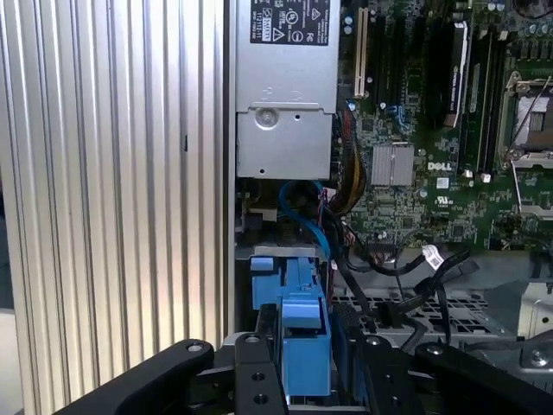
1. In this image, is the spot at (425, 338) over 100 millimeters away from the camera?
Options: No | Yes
Yes
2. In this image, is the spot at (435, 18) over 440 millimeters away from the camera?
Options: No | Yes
No
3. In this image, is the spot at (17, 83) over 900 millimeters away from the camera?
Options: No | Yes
No
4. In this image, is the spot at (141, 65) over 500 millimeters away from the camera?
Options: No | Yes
No
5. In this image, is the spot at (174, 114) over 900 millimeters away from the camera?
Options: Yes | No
No
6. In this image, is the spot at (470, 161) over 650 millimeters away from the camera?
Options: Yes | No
No
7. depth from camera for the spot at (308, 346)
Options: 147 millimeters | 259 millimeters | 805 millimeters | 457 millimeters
147 millimeters
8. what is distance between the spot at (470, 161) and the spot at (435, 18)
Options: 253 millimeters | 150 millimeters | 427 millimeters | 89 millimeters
150 millimeters
